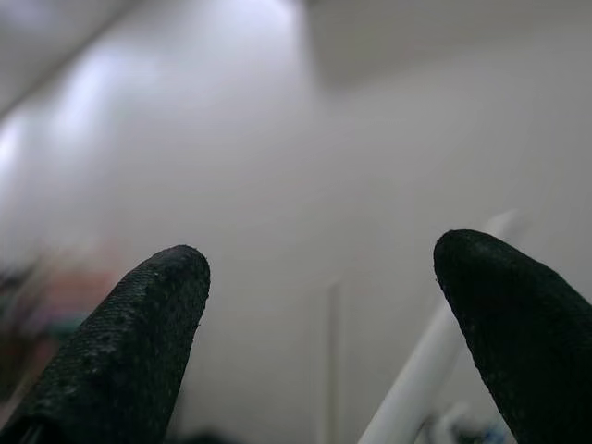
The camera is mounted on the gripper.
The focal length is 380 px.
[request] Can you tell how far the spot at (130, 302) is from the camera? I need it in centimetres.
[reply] Approximately 6.7 cm.
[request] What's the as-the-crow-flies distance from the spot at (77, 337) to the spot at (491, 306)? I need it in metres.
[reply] Approximately 0.077 m.
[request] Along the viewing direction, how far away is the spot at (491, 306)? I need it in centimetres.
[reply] Approximately 7.6 cm.
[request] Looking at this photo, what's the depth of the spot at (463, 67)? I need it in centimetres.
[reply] Approximately 78.4 cm.
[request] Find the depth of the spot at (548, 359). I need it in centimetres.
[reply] Approximately 6.2 cm.
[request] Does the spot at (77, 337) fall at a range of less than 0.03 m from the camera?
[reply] No.
